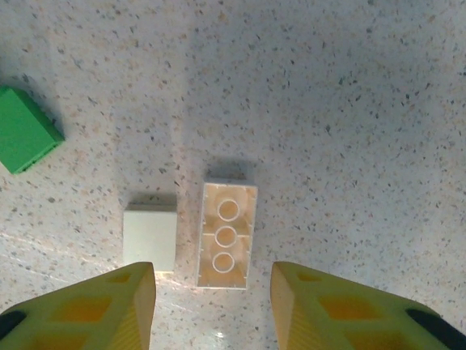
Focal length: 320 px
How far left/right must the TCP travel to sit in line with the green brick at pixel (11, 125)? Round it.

Left: 11 centimeters.

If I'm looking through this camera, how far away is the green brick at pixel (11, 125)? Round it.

Roughly 17 centimeters.

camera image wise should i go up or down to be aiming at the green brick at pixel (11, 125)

Up.

